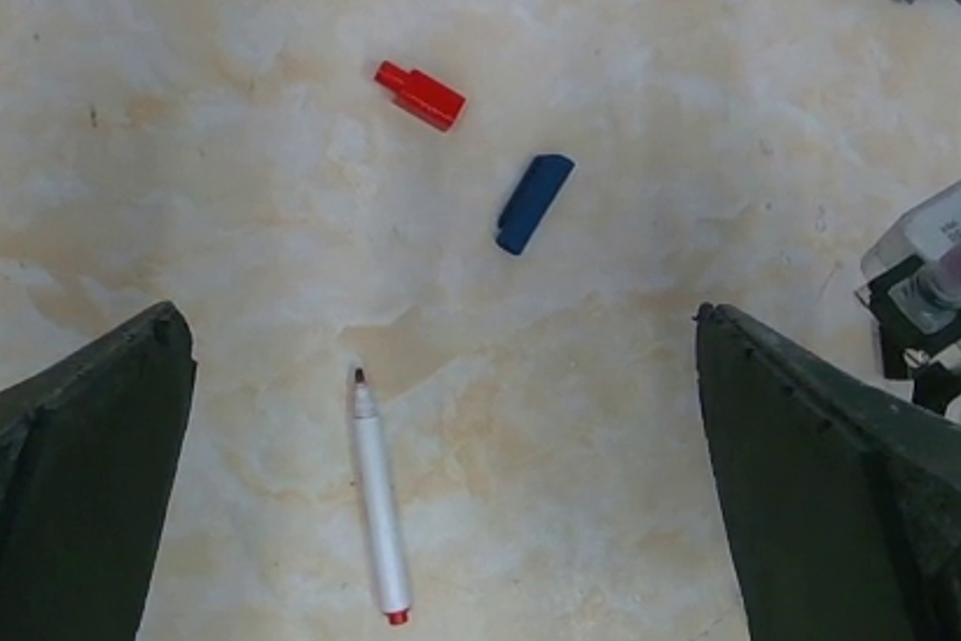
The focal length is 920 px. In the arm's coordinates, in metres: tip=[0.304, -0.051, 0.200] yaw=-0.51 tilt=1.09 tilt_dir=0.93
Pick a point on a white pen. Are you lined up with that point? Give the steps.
White pen: at (389, 562)
Going straight down, the gripper lands at: (330, 368)
Gap right in the picture: about 0.021 m
Gap up in the picture: about -0.067 m
Picture right, in the arm's axes = (cos(yaw), sin(yaw)) = (cos(-0.51), sin(-0.51)) = (0.873, -0.488)
Picture up, in the arm's axes = (-sin(yaw), cos(yaw)) = (0.488, 0.873)
Move = gap right * picture right + gap up * picture up = 0.021 * (0.873, -0.488) + (-0.067) * (0.488, 0.873) = (-0.014, -0.069) m
Target = tip + move = (0.304, -0.051) + (-0.014, -0.069) = (0.290, -0.120) m
Distance to move = sqrt((-0.014)^2 + (-0.069)^2) = 0.070 m
Lined up (within 0.02 m)? 0.070 >= 0.02, so no
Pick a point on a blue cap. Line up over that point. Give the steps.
Blue cap: at (545, 176)
Going straight down, the gripper lands at: (330, 368)
Gap right in the picture: about 0.078 m
Gap up in the picture: about 0.071 m
Picture right, in the arm's axes = (cos(yaw), sin(yaw)) = (cos(-0.51), sin(-0.51)) = (0.873, -0.488)
Picture up, in the arm's axes = (-sin(yaw), cos(yaw)) = (0.488, 0.873)
Move = gap right * picture right + gap up * picture up = 0.078 * (0.873, -0.488) + 0.071 * (0.488, 0.873) = (0.103, 0.024) m
Target = tip + move = (0.304, -0.051) + (0.103, 0.024) = (0.407, -0.027) m
Distance to move = sqrt(0.103^2 + 0.024^2) = 0.106 m
Lined up before the move (within 0.02 m)? 0.106 >= 0.02, so no
